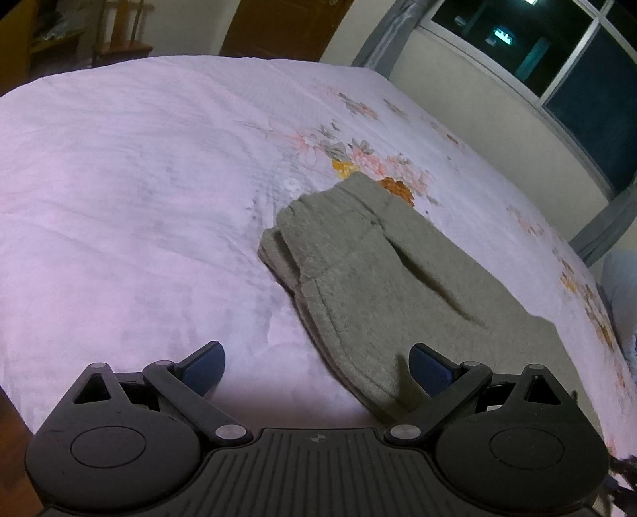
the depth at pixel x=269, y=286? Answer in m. roughly 0.175 meters
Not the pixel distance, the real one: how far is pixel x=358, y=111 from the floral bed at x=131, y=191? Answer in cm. roughly 48.5 centimeters
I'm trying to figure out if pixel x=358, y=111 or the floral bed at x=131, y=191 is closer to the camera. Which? the floral bed at x=131, y=191
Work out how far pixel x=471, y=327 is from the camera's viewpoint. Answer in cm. roughly 20.3 centimeters
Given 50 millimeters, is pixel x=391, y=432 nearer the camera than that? no
